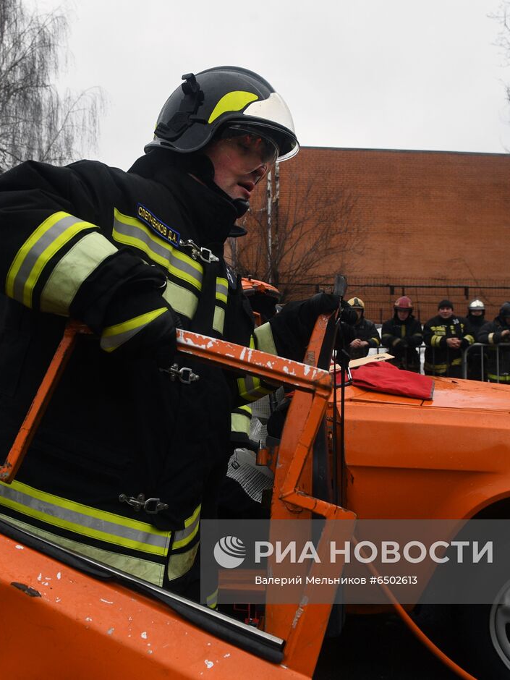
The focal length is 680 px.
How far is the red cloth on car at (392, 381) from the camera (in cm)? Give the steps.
Opposite edges: (350, 371), (434, 386)
Real size ≈ 39.1 cm
Size in the image = √((434 − 350)² + (386 − 371)²) = 85 px
Distance = focal length × real size ÷ size in the image = 680 × 39.1 ÷ 85 = 312.8 cm
